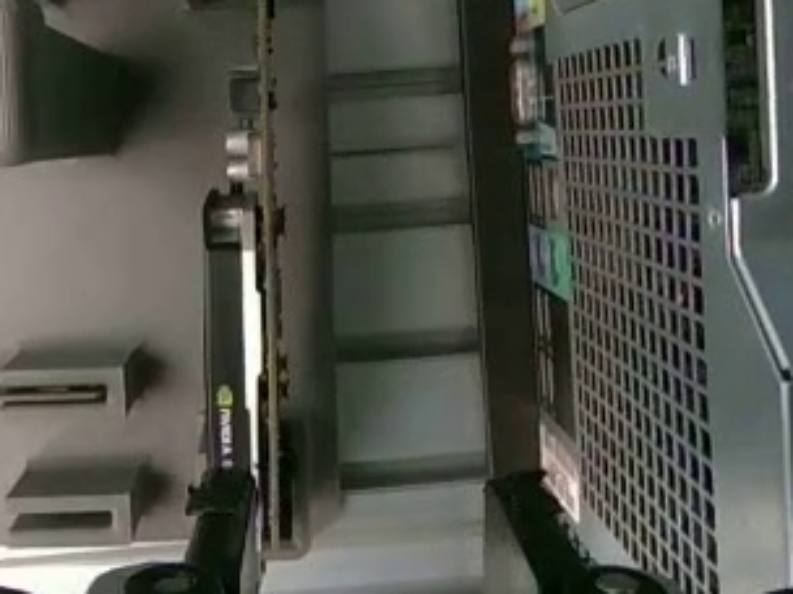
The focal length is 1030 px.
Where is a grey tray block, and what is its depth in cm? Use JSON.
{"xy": [66, 506], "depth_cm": 28.7}
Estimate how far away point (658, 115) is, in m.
0.185
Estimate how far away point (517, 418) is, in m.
0.299
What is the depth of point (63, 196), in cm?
30.4
